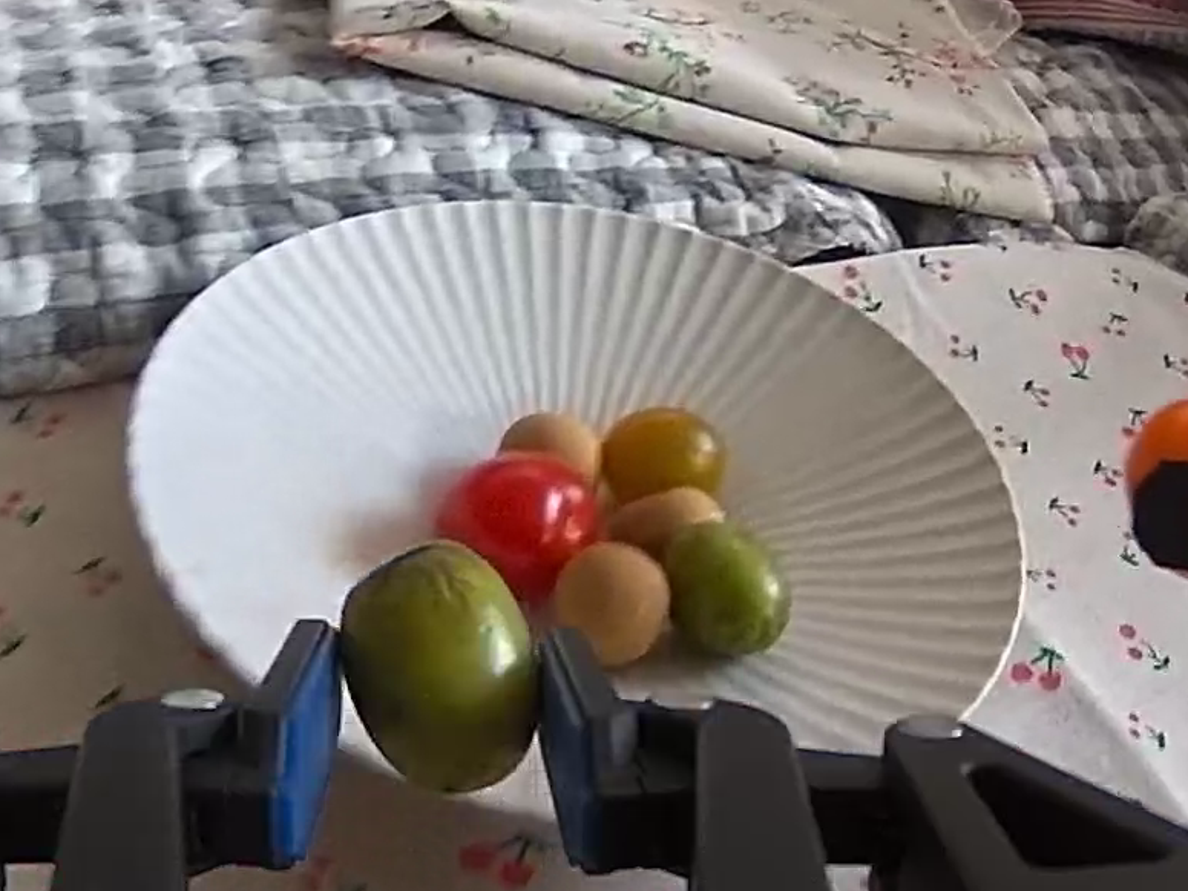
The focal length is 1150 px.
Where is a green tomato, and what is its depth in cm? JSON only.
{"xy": [443, 672], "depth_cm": 13.9}
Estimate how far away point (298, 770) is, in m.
0.11
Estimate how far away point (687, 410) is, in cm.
29.5
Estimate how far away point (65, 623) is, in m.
0.25
